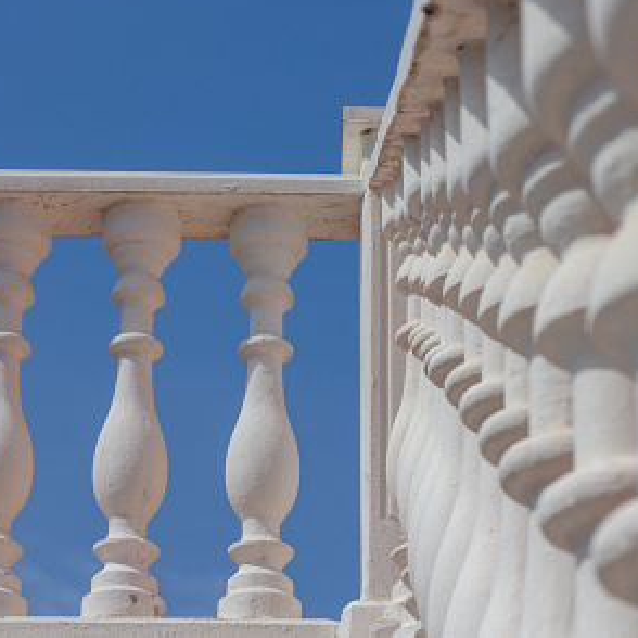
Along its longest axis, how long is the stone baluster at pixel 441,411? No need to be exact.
Roughly 2 ft.
